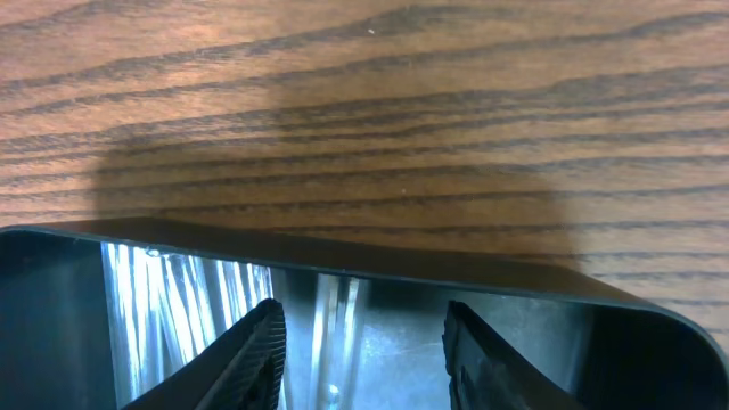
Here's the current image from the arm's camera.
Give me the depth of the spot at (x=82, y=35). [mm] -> 130 millimetres.
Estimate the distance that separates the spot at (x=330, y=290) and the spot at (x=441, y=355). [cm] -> 4.4 centimetres.
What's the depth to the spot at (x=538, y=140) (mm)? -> 118 millimetres.
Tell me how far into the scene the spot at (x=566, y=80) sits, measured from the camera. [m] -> 0.114 metres.
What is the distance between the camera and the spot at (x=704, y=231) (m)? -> 0.117 metres.
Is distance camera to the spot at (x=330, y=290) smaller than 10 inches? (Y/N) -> Y.
